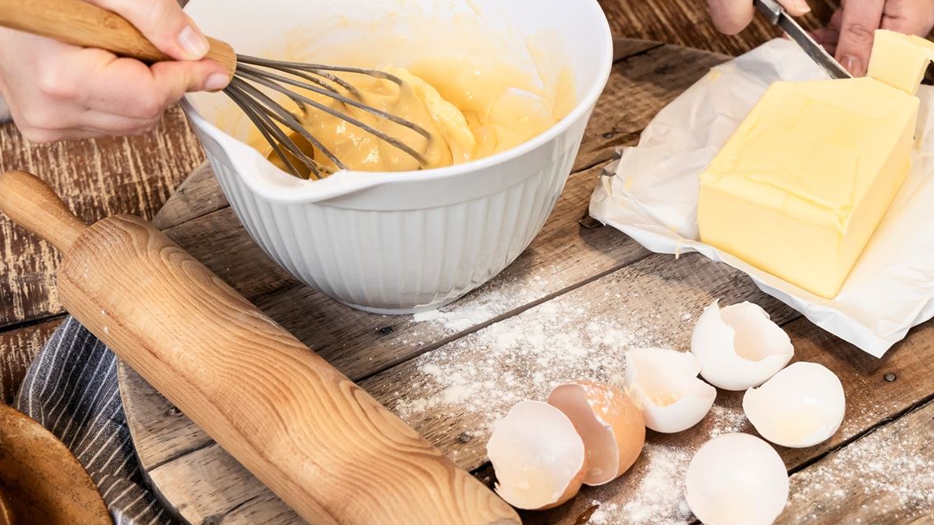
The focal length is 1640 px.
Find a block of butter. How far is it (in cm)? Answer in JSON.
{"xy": [817, 167], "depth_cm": 85.6}
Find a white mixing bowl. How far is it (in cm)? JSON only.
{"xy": [399, 207], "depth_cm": 77.3}
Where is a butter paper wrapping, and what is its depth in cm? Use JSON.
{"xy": [910, 238], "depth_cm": 87.8}
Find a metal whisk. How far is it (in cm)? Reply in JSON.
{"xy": [129, 42], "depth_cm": 73.1}
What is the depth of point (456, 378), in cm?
83.2
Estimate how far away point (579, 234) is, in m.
0.915
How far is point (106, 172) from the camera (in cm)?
98.0
